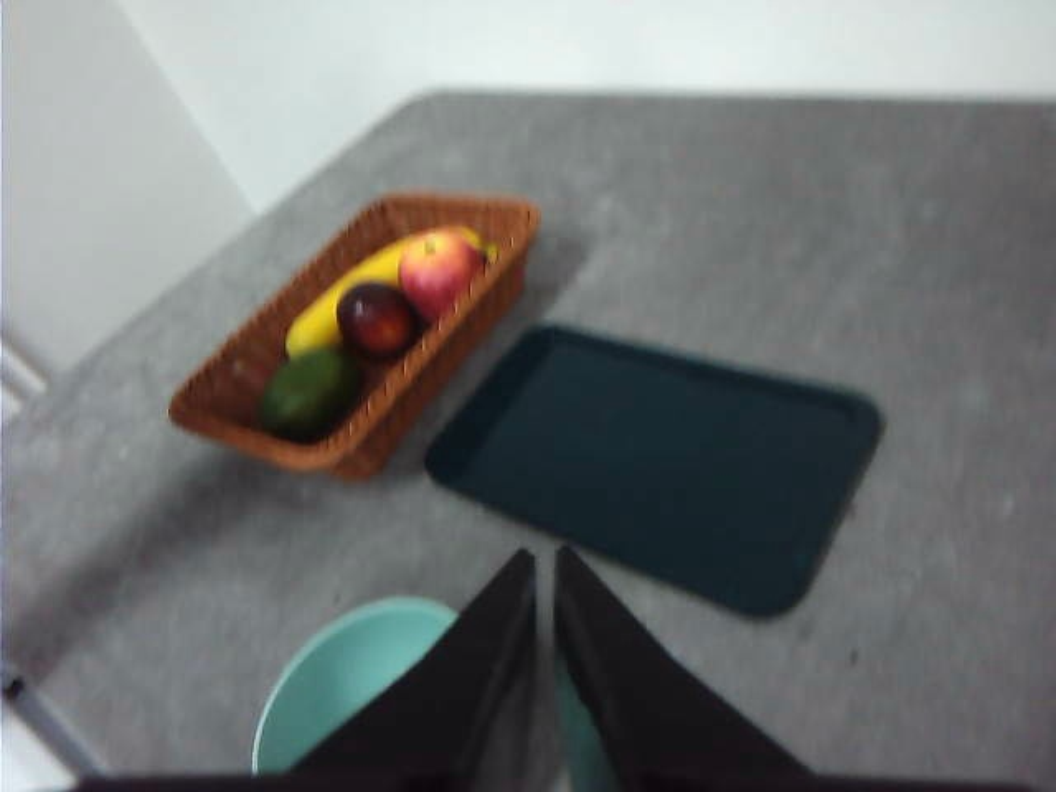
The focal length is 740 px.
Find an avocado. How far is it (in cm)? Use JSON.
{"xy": [314, 391], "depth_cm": 54.9}
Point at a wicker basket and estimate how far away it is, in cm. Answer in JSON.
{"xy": [215, 405], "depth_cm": 58.9}
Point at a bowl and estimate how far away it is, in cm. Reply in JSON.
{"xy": [368, 647], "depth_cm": 39.5}
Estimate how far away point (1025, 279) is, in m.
0.49
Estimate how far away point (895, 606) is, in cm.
37.5
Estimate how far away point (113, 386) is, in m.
0.72
